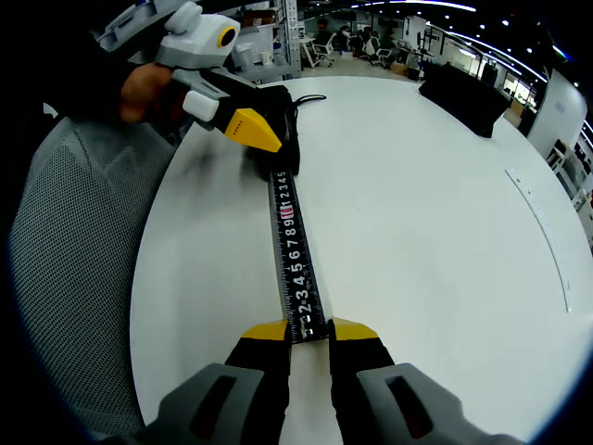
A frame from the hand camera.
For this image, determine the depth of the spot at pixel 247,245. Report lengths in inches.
6.4 inches

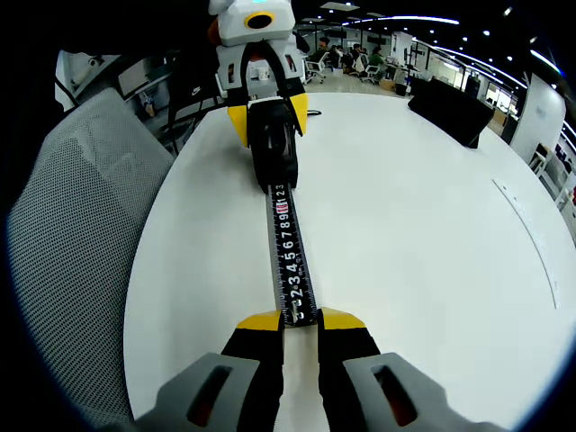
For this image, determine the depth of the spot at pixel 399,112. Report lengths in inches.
14.8 inches

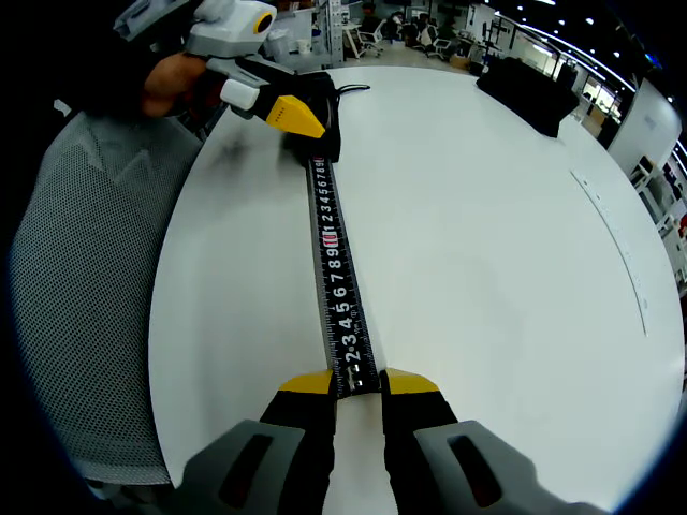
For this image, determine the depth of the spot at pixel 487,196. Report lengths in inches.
7.4 inches

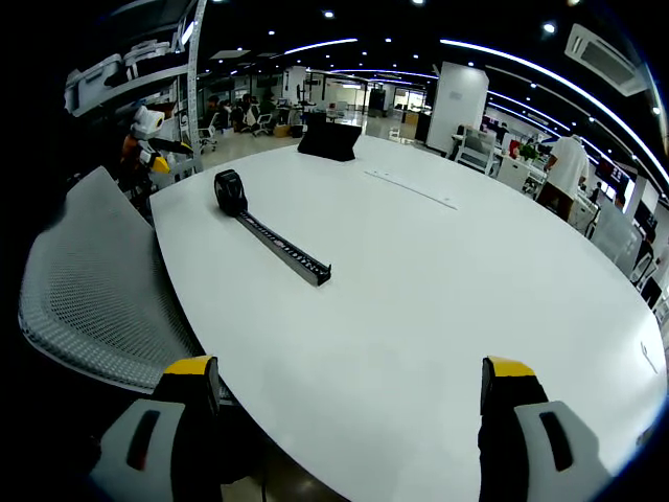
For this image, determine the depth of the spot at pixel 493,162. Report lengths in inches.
95.3 inches

